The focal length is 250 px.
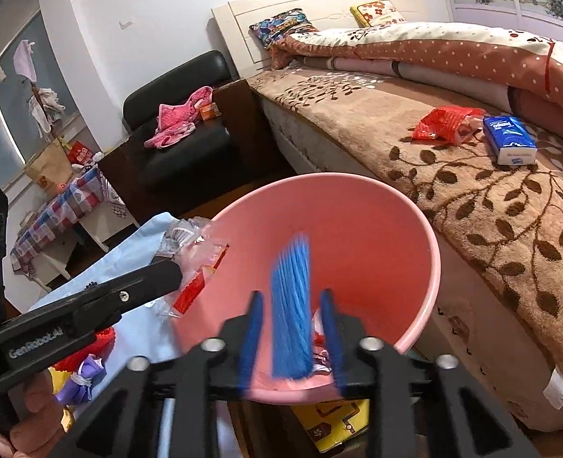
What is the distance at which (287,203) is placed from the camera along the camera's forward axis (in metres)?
0.280

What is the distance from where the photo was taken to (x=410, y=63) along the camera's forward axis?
1.383 feet

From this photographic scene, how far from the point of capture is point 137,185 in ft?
3.925

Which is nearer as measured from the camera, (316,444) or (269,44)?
(316,444)

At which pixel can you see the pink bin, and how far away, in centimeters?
[427, 243], 15.9 centimeters

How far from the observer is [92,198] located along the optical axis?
118.6 cm

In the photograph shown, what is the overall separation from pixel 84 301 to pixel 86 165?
2155mm

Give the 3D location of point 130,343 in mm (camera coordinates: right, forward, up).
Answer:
(-169, 222, -125)

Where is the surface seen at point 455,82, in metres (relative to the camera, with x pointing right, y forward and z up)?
(0.321, 0.328, 0.279)

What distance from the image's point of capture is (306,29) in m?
1.222

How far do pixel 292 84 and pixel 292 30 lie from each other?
85.4 centimetres

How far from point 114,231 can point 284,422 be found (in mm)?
1591

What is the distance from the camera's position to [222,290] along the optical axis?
10.17 inches

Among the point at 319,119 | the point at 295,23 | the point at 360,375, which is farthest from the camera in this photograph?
the point at 295,23

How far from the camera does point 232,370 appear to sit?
0.069 metres

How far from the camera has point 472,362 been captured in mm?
239

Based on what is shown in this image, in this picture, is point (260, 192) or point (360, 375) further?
point (260, 192)

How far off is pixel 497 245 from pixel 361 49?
0.675 metres
